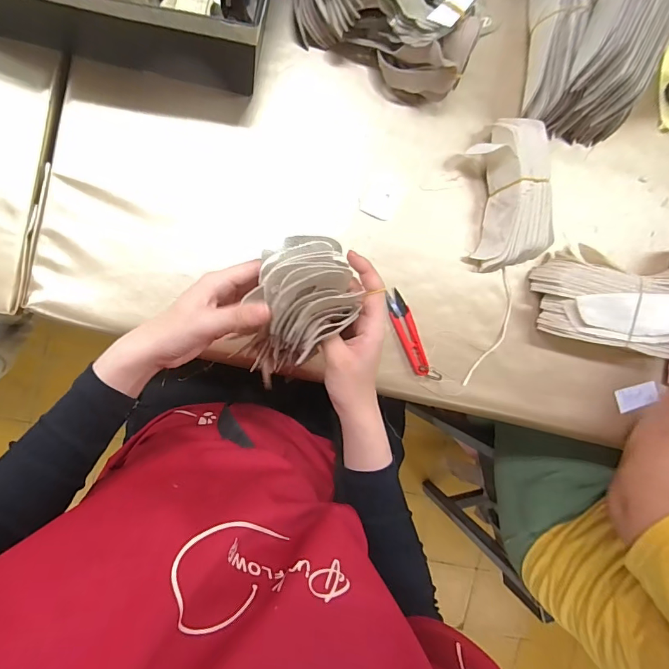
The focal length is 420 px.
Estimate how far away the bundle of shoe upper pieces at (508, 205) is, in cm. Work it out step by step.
Endpoints: (507, 118), (507, 267)
Actual span ≈ 16.5 cm
Apparent span = 267 - 118 = 149 px
Depth = focal length · actual span / apparent span = 420 · 16.5 / 149 = 46.5 cm
